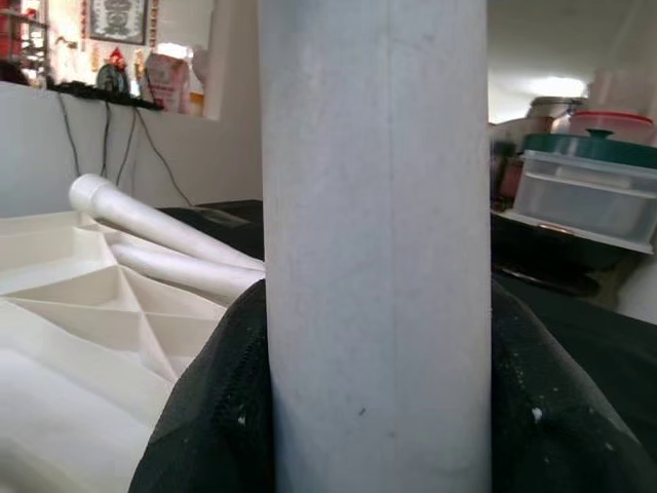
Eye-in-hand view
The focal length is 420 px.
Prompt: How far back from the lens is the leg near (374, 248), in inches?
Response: 2.3

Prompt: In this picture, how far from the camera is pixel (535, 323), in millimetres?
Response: 71

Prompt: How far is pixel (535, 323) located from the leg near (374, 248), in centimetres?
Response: 3.4

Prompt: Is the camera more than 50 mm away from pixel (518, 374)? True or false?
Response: True

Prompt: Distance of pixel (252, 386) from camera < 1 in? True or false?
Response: False

